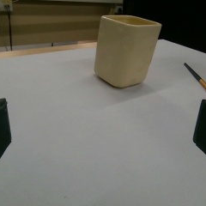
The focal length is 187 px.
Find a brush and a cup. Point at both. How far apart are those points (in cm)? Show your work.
Brush: pixel (197, 77), depth ≈ 40.9 cm
Cup: pixel (125, 49), depth ≈ 29.4 cm
Offset in the image plane ≈ 18.9 cm
Depth offset = 40.9 − 29.4 = 11.5 cm
Straight-line distance = √(offset in the image plane² + depth offset²) = √(18.9² + 11.5²) = 22.1 cm
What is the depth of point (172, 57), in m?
0.519
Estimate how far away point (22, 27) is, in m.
1.539
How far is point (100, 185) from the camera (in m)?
0.179
